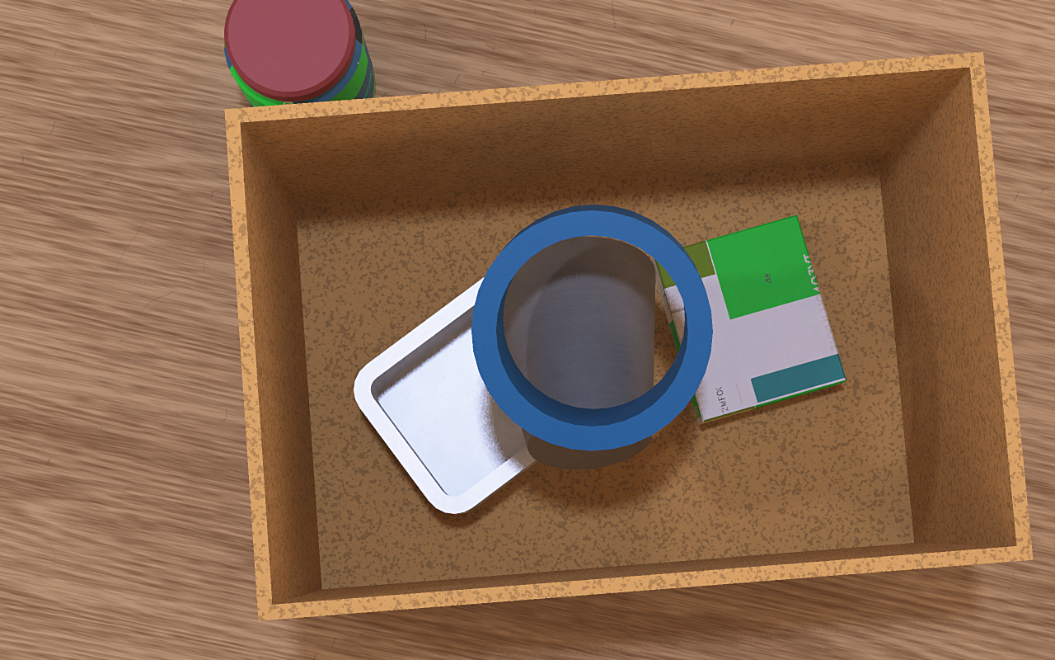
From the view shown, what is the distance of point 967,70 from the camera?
2.833 ft

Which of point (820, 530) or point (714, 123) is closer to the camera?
point (714, 123)

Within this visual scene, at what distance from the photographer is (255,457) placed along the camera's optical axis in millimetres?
842

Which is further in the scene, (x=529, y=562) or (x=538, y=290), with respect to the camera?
(x=529, y=562)

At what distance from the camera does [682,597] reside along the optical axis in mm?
1057

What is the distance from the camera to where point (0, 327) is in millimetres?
1067

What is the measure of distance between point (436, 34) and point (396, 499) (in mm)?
231

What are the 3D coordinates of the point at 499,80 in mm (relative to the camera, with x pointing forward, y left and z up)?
(1080, 14, 124)

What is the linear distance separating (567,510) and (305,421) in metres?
0.135

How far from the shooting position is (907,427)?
1.050 meters

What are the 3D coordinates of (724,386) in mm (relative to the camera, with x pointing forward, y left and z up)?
(1035, -94, -27)

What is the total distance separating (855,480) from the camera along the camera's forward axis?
3.476 feet

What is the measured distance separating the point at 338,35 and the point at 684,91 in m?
0.181

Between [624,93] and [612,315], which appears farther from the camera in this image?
[612,315]

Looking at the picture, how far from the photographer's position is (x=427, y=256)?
3.505ft

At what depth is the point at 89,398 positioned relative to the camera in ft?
3.491

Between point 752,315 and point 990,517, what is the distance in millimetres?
193
